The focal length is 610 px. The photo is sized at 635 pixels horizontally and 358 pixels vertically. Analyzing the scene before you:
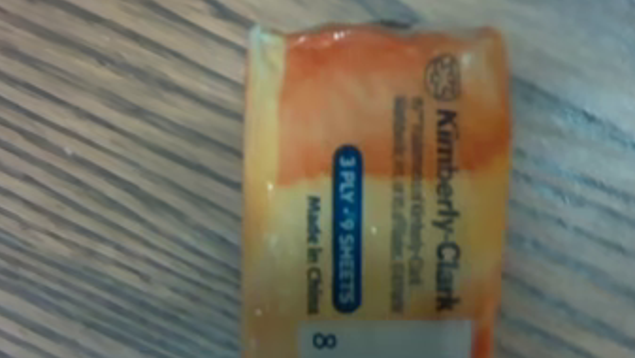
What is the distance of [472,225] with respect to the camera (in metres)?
0.064

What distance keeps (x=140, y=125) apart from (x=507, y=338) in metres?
0.075

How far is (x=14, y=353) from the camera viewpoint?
117 mm

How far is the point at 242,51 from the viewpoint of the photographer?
0.360ft

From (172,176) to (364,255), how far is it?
0.186 feet

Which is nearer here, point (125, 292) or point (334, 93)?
point (334, 93)

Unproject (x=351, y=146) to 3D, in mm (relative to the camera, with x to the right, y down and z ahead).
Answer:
(4, -3, 66)

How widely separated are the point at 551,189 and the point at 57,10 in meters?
0.093

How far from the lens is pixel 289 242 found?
0.066 m

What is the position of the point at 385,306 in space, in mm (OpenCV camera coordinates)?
(7, 14, 65)

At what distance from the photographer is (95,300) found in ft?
0.376

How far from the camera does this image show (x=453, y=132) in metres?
0.064

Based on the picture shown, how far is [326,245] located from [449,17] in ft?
0.181

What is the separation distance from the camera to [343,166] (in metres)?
0.066

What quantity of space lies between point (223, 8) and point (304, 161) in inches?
2.14

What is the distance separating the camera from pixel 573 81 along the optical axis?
0.325ft

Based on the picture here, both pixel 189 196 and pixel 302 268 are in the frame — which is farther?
pixel 189 196

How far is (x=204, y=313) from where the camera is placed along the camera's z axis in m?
0.111

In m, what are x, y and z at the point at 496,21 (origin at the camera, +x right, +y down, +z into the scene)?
(0.030, -0.026, 0.102)
